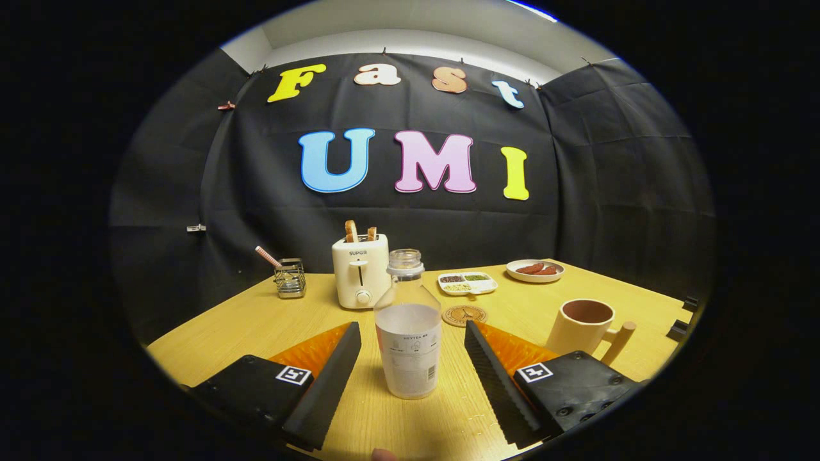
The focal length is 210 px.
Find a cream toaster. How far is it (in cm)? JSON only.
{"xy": [360, 271], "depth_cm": 41.2}
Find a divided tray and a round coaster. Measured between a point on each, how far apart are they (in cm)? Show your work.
Divided tray: pixel (467, 283), depth: about 56.2 cm
Round coaster: pixel (464, 315), depth: about 41.3 cm
Offset in the image plane: about 5.9 cm
Depth offset = 56.2 - 41.3 = 14.9 cm
Straight-line distance = sqrt(offset in the image plane^2 + depth offset^2) = sqrt(5.9^2 + 14.9^2) = 16.0 cm
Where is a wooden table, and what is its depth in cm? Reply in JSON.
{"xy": [256, 326], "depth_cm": 30.9}
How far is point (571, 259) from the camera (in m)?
0.951
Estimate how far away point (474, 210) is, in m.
0.849
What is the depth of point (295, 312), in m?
0.408
